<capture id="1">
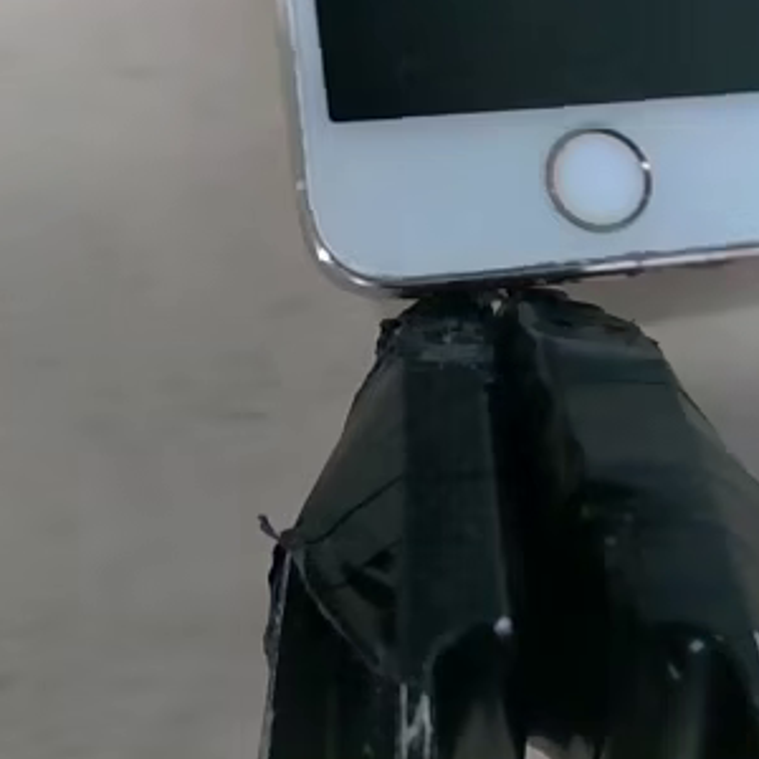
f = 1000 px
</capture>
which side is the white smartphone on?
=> right
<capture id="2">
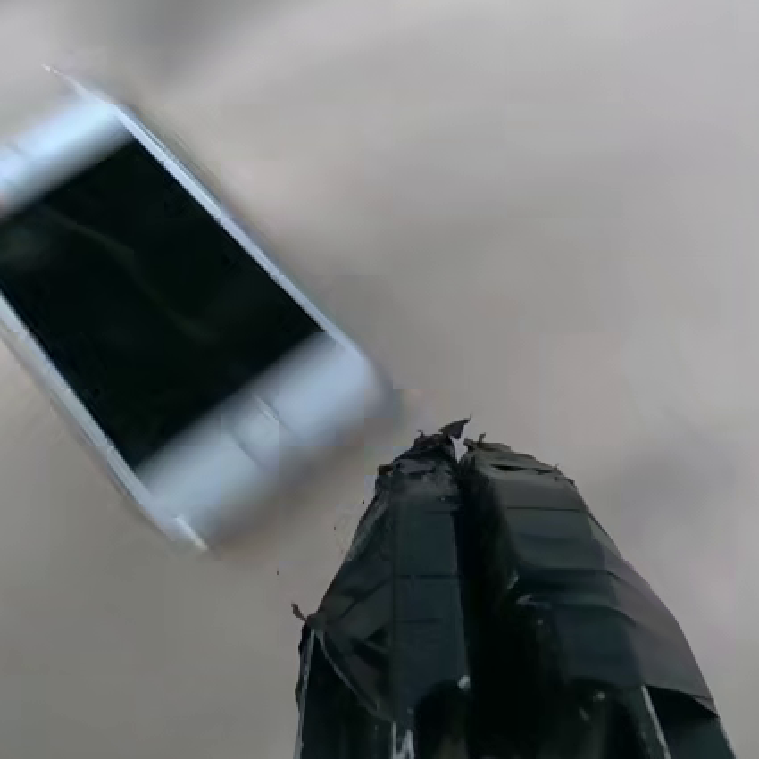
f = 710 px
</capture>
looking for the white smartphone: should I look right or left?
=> left
